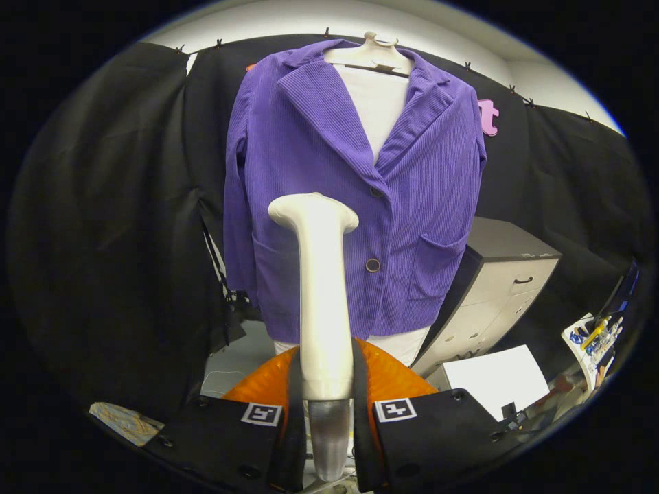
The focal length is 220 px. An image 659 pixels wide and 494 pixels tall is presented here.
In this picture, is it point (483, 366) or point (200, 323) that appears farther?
point (200, 323)

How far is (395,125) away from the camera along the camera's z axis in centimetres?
28.6

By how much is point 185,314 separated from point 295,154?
1149 millimetres

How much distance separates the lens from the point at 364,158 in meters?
0.285

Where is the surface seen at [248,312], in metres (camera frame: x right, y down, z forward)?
(-0.545, 0.502, 1.386)

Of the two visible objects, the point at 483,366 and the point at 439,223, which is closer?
the point at 439,223

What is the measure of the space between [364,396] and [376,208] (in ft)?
0.946

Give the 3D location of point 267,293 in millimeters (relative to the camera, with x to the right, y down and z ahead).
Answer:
(-109, 92, 374)

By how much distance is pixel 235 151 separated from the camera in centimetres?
26.4

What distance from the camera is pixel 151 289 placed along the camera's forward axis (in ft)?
2.435

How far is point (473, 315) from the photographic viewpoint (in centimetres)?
55.2

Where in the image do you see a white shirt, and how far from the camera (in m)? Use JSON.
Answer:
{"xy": [381, 103], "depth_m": 0.275}

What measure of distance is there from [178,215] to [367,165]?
94.9 cm

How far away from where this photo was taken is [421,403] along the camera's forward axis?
0.059 m

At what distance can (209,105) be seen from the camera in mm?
717

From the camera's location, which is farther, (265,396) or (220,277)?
(220,277)

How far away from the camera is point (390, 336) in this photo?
438 millimetres

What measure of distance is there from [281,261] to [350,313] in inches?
6.74
